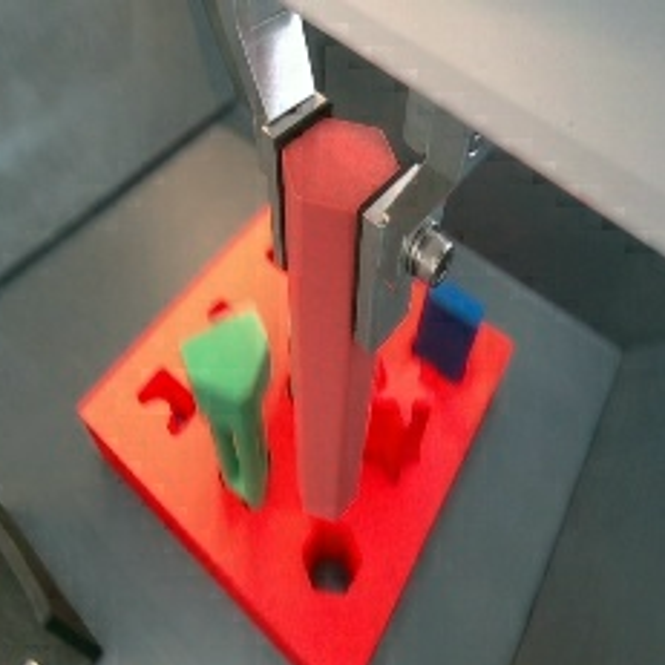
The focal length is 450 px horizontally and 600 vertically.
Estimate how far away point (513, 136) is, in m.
0.071
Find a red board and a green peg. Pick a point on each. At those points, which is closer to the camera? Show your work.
Red board: at (142, 418), depth ≈ 31.0 cm
Green peg: at (228, 367), depth ≈ 20.6 cm
Compare the depths: 20.6 < 31.0
Closer to the camera: green peg
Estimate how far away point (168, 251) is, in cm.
45.4
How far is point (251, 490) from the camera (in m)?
0.268
